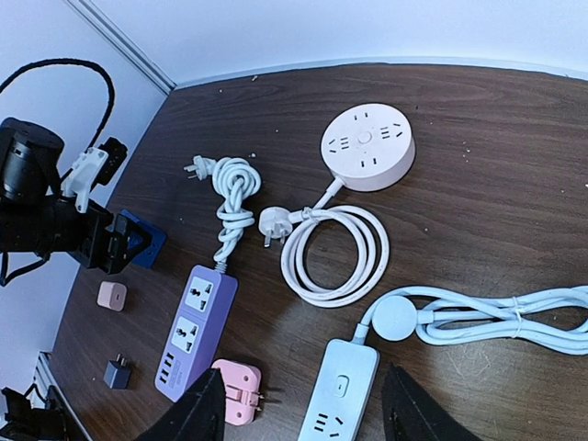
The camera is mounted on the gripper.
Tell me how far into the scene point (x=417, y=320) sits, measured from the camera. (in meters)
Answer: Its depth is about 0.224 meters.
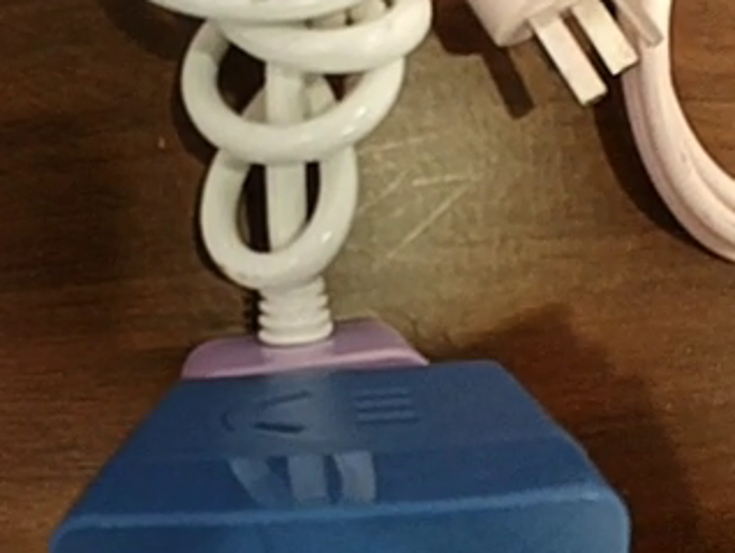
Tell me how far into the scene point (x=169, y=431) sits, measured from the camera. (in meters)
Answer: Its depth is about 0.098 meters.
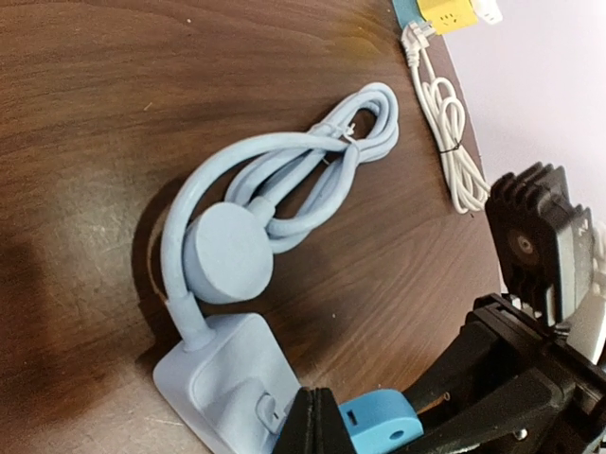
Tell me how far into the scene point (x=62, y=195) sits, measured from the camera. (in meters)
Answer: Its depth is about 0.095 meters.
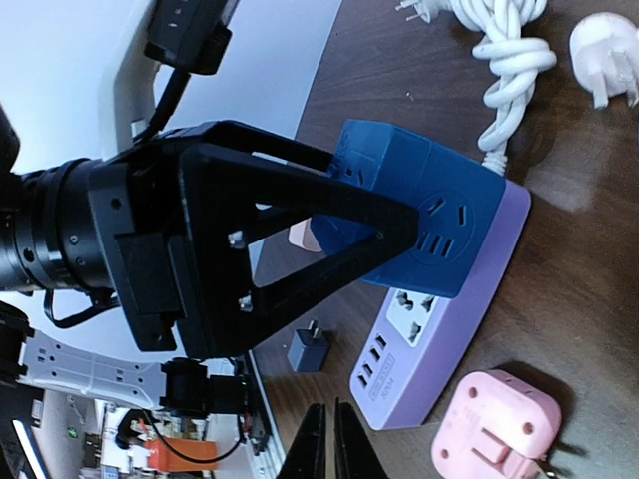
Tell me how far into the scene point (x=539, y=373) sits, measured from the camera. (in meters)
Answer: Its depth is about 0.128 meters.
